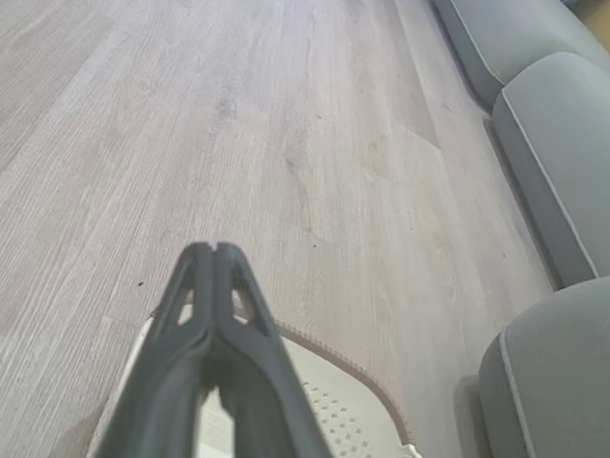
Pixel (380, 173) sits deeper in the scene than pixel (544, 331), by 43.7 cm.
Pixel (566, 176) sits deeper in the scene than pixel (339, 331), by 67.9 cm.
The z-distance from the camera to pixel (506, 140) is 179.5 cm.
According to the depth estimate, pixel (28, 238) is 57.9 cm from the camera.
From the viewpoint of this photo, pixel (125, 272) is 64.0 cm away.
